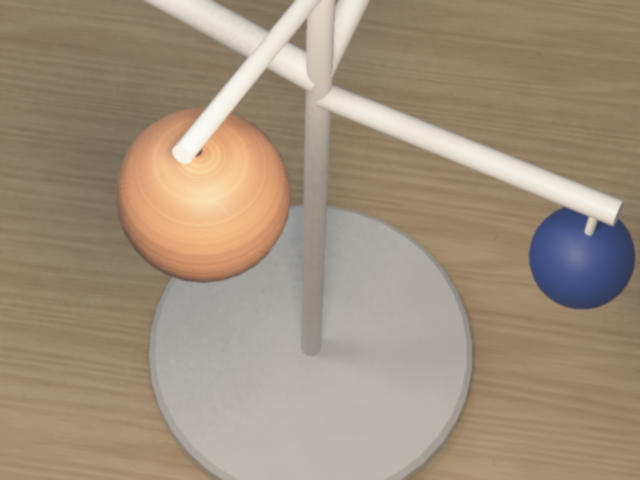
> I'd like the distance from the camera to the ball at pixel (581,260).
Options: 498 mm | 1056 mm | 725 mm
725 mm
> Which is nearer in depth, the point at (509,69) or the point at (193,207)?
Options: the point at (193,207) | the point at (509,69)
the point at (193,207)
> How far away does the point at (401,129) sit from the point where this was shot?
Options: 434 mm | 1209 mm | 724 mm
724 mm
> Find the distance between the point at (32,431) and the camera.
Options: 955 mm | 464 mm | 225 mm
955 mm
> how far away is the point at (353,307) from the camera in this shot
Options: 3369 mm | 1808 mm | 970 mm
970 mm
> what is distance between the ball at pixel (581,260) and the point at (401,129)
Options: 163 mm | 81 mm | 41 mm
81 mm
> Could you work out the distance between the point at (293,319) and the point at (509,69)?
Options: 101 mm | 655 mm | 189 mm | 352 mm
189 mm
